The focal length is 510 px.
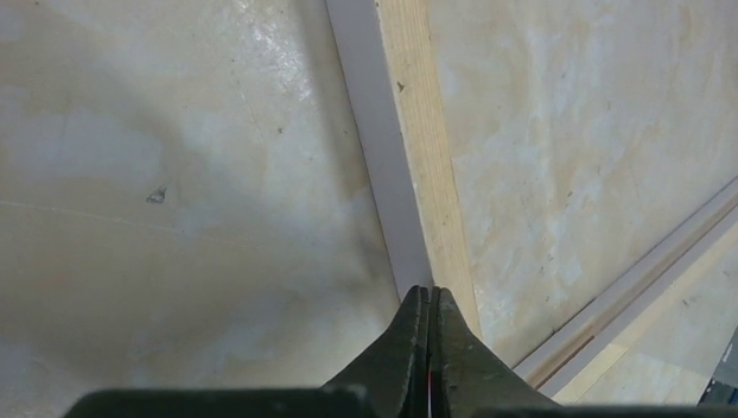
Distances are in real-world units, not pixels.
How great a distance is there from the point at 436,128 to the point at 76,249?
87 mm

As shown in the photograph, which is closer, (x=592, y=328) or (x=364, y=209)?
(x=364, y=209)

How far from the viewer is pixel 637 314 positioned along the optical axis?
0.23 m

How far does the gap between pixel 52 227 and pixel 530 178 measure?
0.15 meters

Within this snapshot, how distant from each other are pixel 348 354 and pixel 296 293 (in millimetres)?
29

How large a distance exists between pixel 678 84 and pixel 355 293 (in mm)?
205

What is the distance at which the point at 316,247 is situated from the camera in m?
0.15

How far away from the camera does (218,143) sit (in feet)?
0.41

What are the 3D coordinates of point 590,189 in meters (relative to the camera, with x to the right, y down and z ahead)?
(0.099, -0.009, 0.219)

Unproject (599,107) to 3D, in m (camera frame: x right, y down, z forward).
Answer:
(0.099, -0.043, 0.211)

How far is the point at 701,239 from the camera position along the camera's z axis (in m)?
0.28

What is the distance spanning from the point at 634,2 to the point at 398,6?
0.14 meters

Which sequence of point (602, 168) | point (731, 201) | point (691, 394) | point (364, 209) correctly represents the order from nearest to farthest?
point (364, 209)
point (602, 168)
point (731, 201)
point (691, 394)

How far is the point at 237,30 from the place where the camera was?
0.406 ft

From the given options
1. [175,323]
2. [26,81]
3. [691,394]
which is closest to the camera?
[26,81]

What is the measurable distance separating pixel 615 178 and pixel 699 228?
0.333 feet

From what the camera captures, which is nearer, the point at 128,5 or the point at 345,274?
the point at 128,5

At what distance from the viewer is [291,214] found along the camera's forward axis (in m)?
0.14

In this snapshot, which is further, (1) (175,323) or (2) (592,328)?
(2) (592,328)

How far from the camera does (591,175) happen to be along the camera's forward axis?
21.7 centimetres

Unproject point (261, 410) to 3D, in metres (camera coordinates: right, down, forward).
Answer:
(-0.007, 0.013, 0.033)

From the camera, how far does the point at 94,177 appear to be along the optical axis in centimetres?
11.4

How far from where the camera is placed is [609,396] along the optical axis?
10.59 inches
